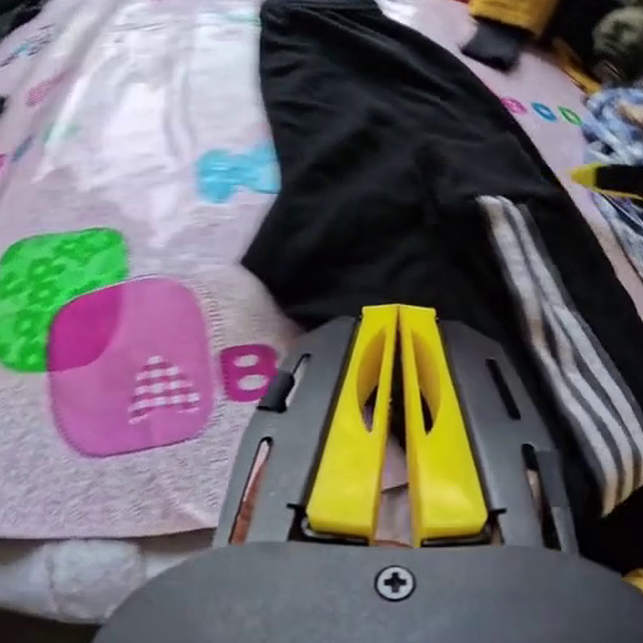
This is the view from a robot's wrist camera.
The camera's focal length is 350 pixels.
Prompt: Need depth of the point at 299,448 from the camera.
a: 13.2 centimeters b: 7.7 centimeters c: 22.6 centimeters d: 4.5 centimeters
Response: b: 7.7 centimeters

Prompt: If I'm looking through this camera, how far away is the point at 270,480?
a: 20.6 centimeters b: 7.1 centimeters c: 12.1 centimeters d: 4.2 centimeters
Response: b: 7.1 centimeters

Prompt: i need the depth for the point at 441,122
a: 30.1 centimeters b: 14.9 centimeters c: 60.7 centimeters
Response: a: 30.1 centimeters

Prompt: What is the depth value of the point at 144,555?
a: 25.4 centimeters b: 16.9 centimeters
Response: b: 16.9 centimeters

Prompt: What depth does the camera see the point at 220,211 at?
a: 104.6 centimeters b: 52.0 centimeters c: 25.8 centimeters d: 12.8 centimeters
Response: c: 25.8 centimeters

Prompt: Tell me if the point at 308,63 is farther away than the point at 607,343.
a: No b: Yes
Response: b: Yes

